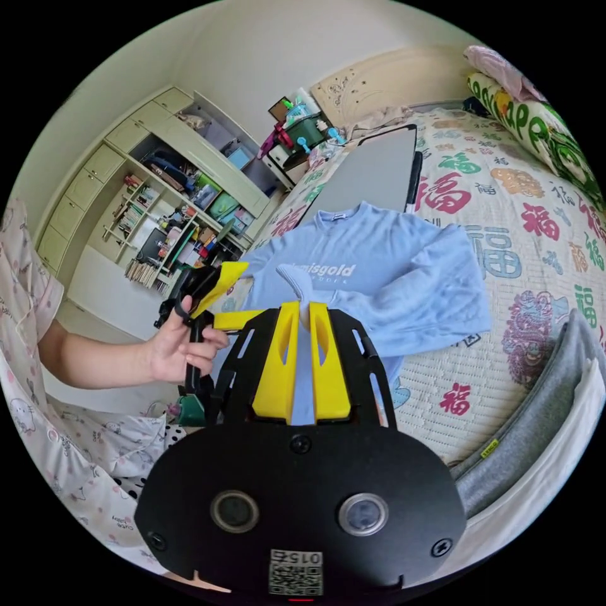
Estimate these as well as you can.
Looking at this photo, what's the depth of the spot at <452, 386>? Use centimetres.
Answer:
24.8
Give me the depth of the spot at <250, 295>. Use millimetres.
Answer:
826
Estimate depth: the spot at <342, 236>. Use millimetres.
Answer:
608
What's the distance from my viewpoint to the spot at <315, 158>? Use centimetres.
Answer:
155.6
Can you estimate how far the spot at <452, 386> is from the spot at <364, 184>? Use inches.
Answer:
35.4
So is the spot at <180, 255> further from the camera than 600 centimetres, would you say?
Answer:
no
